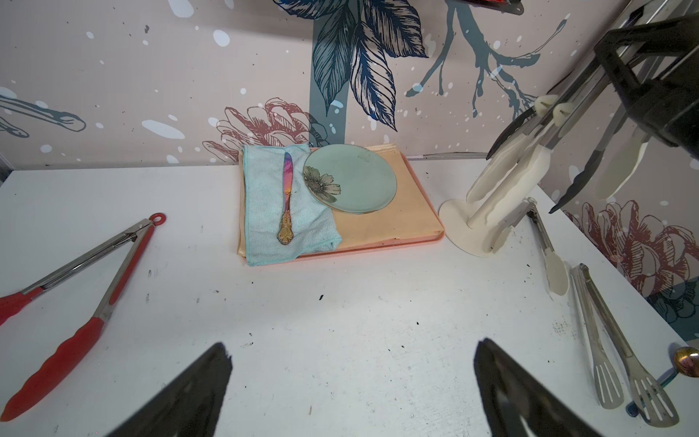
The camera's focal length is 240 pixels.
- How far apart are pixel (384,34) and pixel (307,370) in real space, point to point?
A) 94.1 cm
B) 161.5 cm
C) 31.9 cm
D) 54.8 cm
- D) 54.8 cm
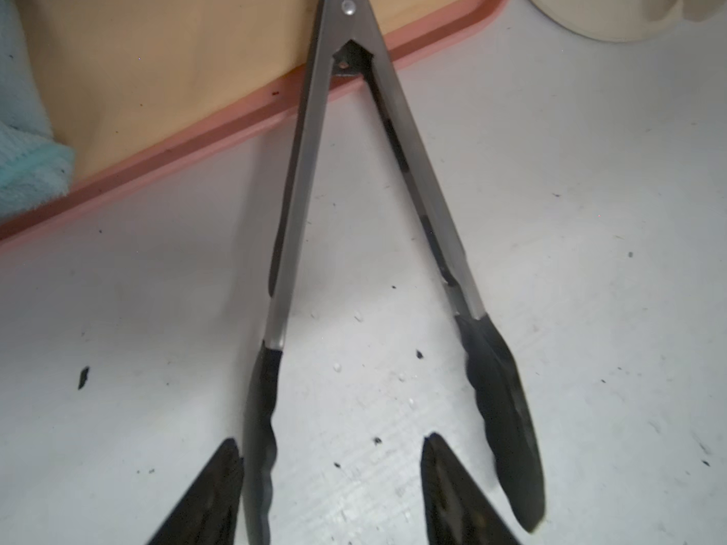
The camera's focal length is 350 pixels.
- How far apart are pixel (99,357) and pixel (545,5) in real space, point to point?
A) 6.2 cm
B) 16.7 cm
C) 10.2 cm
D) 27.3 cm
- D) 27.3 cm
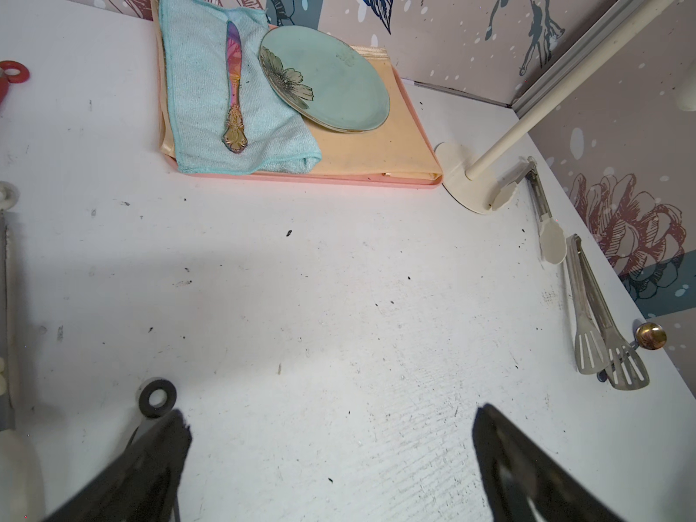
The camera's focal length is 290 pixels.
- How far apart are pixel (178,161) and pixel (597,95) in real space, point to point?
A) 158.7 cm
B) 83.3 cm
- B) 83.3 cm
